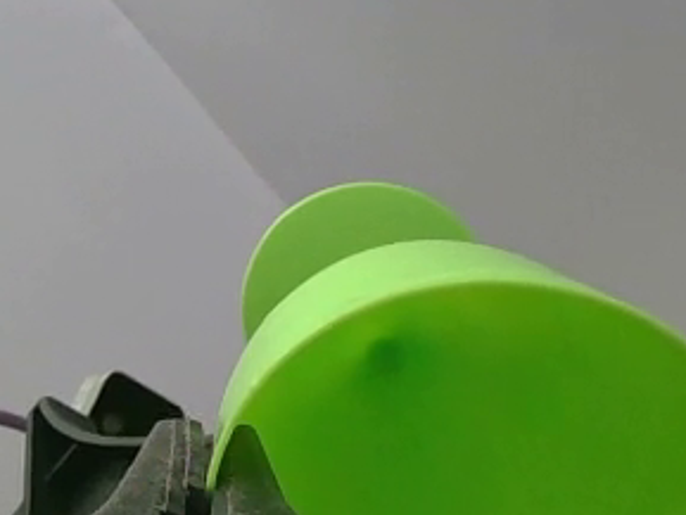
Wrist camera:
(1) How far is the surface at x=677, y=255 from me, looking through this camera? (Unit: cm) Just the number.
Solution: 76.9
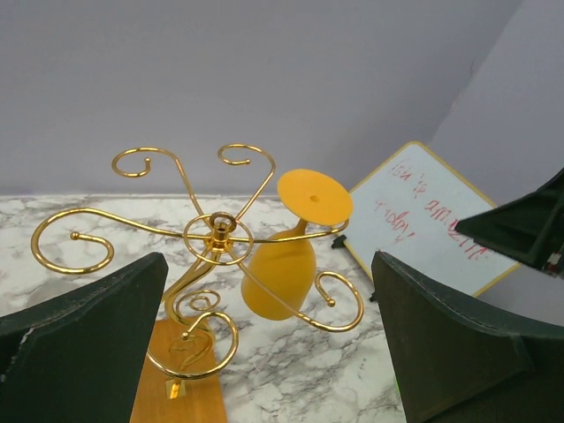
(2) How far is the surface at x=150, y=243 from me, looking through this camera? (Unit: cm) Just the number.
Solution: 65.8
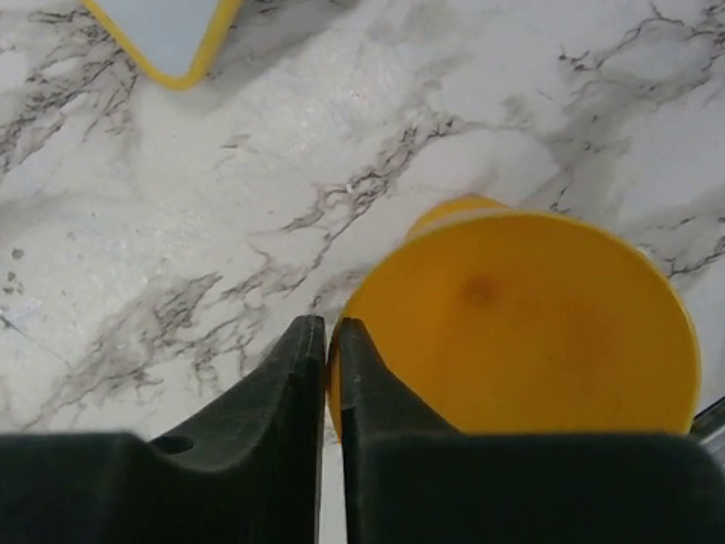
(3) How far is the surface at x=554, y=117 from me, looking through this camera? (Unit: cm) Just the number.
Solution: 30.1
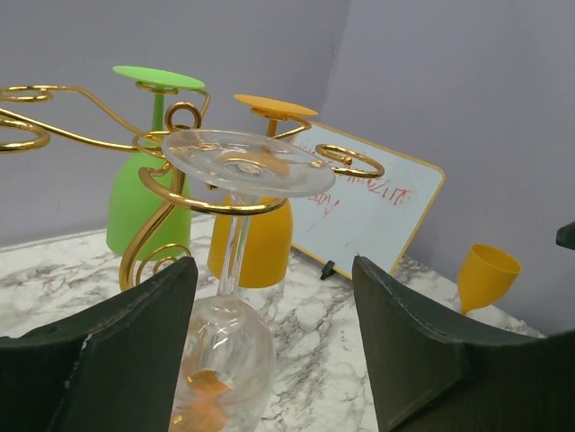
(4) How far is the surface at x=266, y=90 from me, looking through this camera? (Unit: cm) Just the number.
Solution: 81.9
